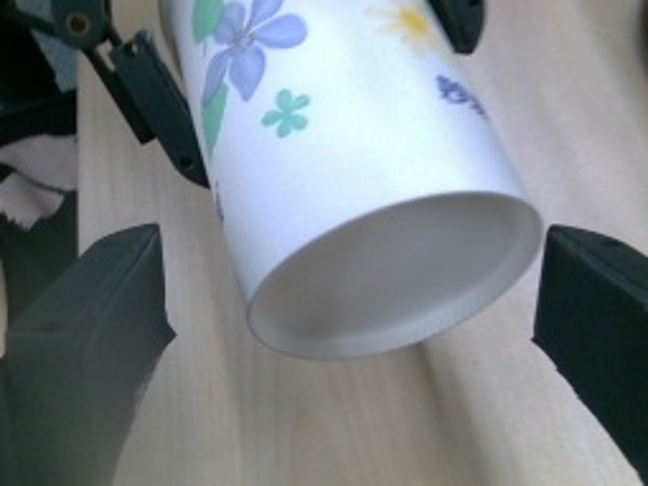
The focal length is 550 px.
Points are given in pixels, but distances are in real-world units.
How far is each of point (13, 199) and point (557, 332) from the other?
0.982 ft

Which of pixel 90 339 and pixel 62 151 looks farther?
pixel 62 151

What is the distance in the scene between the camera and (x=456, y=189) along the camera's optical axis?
3.05 inches

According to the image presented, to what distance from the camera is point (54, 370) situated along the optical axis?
0.063 meters

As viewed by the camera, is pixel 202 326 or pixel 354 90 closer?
pixel 354 90

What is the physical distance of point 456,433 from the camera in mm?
154

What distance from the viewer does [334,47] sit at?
8.8 cm

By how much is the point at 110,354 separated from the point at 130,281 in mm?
11

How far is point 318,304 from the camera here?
3.99 inches

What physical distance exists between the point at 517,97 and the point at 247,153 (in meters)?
0.128

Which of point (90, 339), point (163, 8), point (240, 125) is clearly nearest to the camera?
point (90, 339)

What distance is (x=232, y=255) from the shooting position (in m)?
0.091

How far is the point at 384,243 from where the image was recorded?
0.092m

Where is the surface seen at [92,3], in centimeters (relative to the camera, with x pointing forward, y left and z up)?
(11.0, 4.8, 4.9)

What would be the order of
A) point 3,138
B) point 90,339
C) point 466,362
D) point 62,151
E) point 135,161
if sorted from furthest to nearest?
point 3,138
point 62,151
point 135,161
point 466,362
point 90,339

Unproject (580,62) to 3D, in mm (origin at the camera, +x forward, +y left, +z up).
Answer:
(184, -85, 60)

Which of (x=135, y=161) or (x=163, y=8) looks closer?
(x=163, y=8)

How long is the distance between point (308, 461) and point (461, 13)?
0.124 m

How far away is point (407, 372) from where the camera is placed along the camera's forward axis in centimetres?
16.1

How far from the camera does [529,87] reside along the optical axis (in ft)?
0.605

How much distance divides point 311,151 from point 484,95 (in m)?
0.125

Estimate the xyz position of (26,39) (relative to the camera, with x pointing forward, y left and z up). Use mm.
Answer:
(414, 232, 159)

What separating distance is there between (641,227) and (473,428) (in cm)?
7.6
